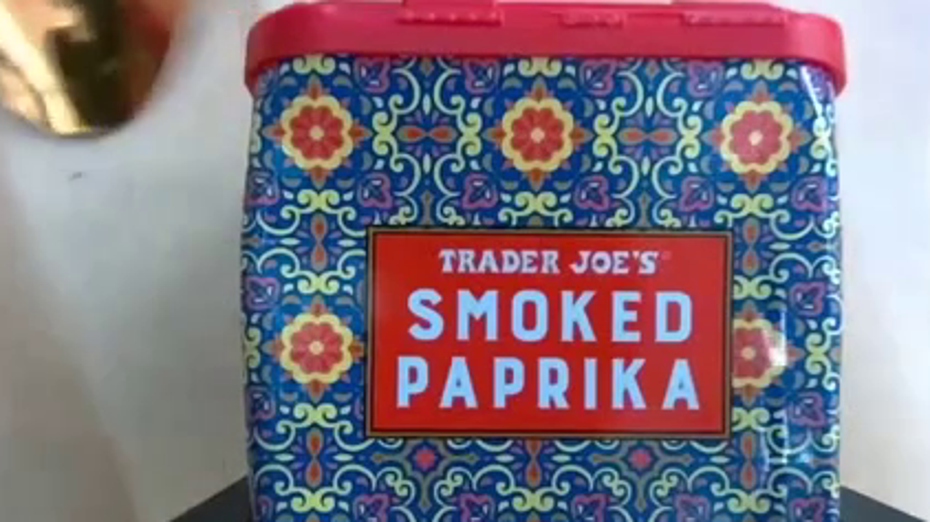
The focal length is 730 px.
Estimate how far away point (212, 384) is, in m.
0.120
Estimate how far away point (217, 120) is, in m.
0.121
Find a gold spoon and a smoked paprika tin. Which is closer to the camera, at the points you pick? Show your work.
Gold spoon: pixel (65, 36), depth ≈ 11.7 cm
Smoked paprika tin: pixel (545, 230), depth ≈ 7.4 cm
Compare the depths: 7.4 < 11.7
Closer: smoked paprika tin
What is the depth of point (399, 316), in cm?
7.4
